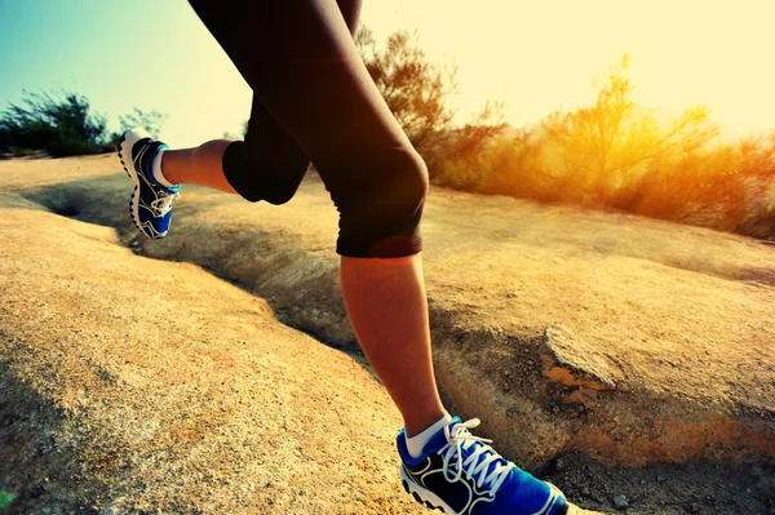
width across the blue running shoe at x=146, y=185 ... 4 in
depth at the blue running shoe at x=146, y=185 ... 49 in
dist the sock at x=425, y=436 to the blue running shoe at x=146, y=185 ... 35 in
